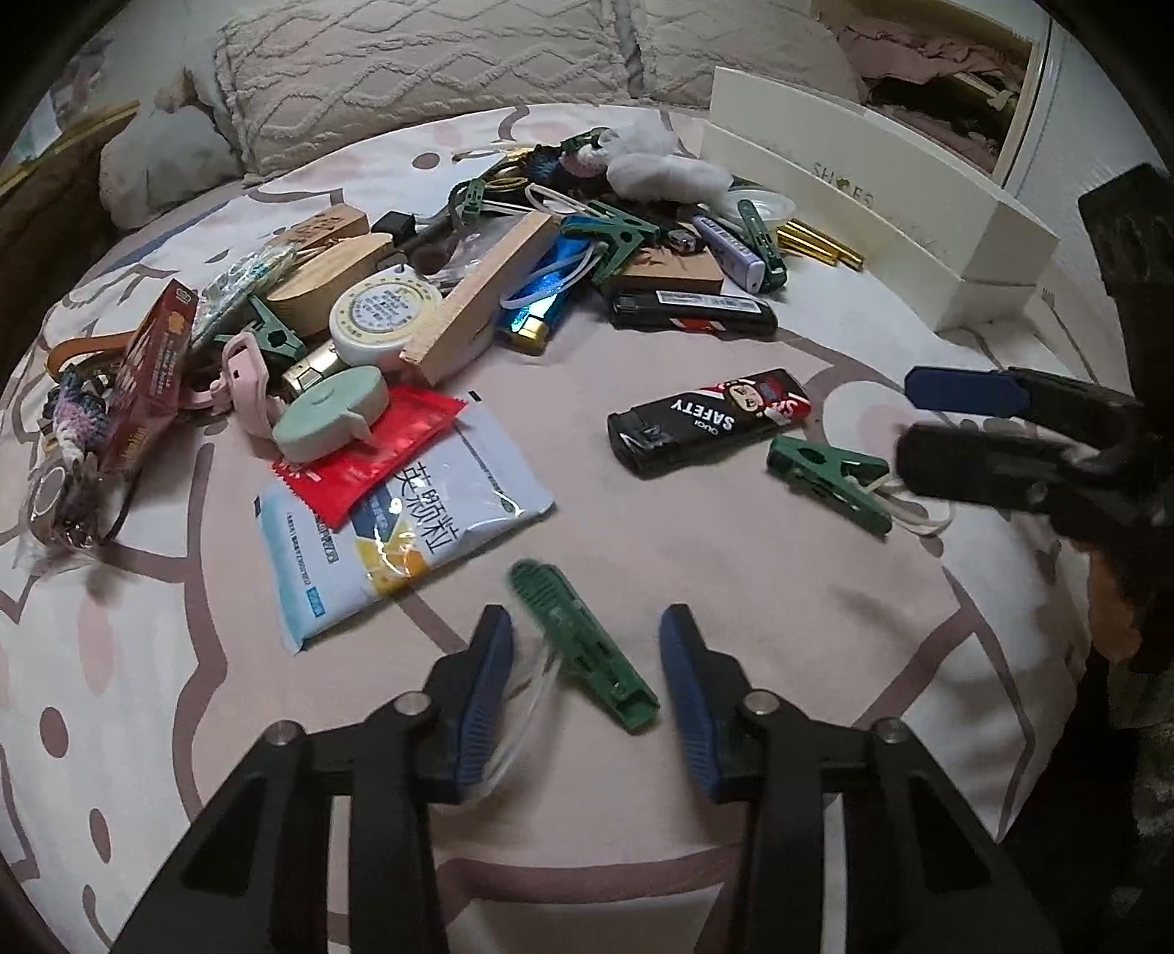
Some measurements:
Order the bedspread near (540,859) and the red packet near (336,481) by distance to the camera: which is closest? bedspread
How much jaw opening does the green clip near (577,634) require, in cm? 1.3
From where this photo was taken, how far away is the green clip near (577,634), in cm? 11.5
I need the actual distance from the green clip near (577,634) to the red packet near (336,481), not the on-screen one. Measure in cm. 9.2
